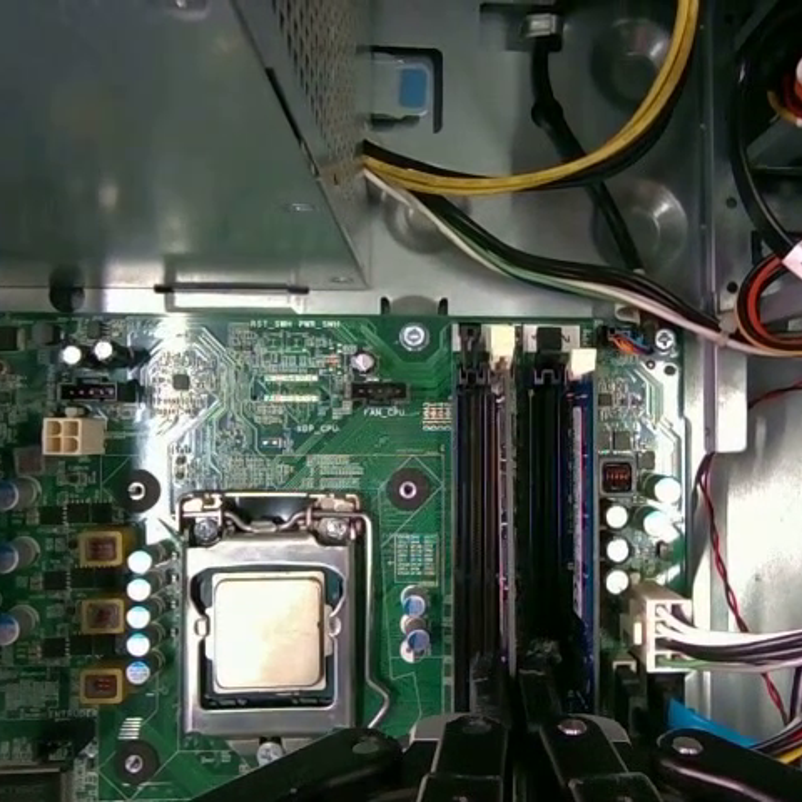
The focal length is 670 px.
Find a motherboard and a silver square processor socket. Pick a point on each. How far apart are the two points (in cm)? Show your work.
Motherboard: at (233, 538), depth: about 18.1 cm
Silver square processor socket: at (266, 617), depth: about 18.0 cm
Gap across the image: about 2.3 cm
Depth gap = 18.1 - 18.0 = 0.1 cm
Straight-line distance = sqrt(gap across the image^2 + depth gap^2) = sqrt(2.3^2 + 0.1^2) = 2.3 cm
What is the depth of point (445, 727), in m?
0.109
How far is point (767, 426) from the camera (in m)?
0.211
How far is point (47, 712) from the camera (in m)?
0.180
